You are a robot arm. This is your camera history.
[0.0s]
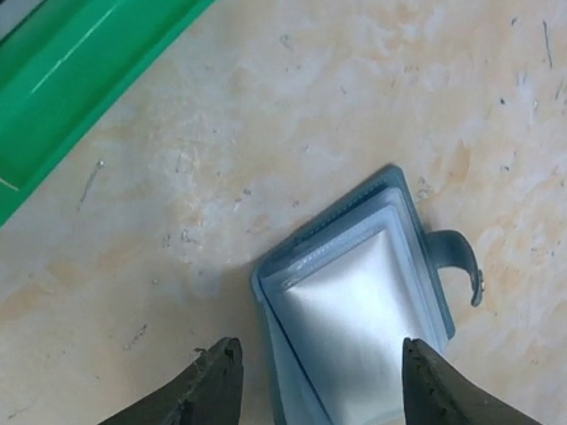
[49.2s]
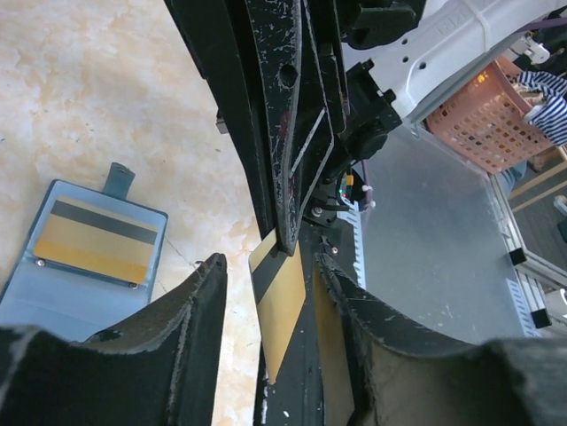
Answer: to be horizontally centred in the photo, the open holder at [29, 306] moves right.
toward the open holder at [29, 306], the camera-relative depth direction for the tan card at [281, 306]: farther
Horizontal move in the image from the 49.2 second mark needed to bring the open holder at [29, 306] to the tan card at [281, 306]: right.
